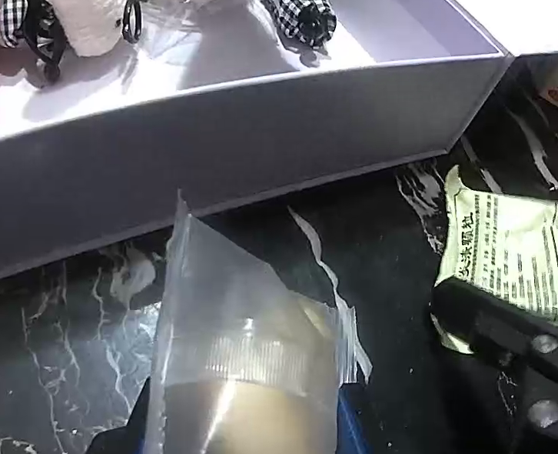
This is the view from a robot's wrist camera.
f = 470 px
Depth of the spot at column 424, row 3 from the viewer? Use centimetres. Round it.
About 18 cm
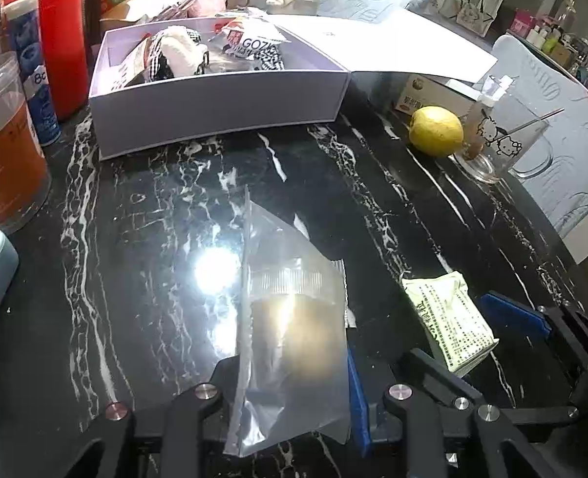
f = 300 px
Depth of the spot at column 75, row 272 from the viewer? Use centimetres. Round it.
About 14 cm
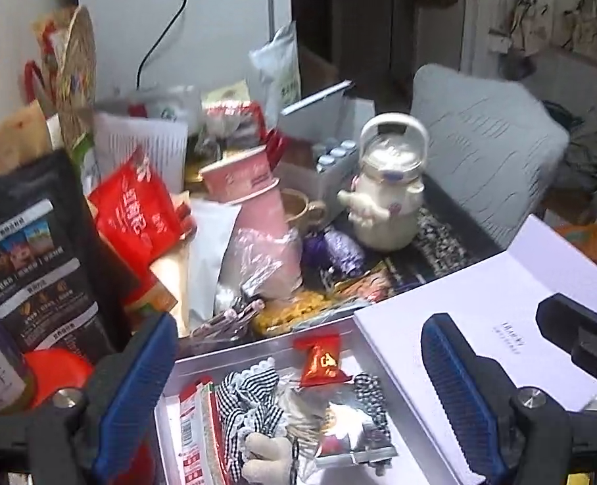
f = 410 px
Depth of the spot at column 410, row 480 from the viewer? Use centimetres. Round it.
About 32 cm
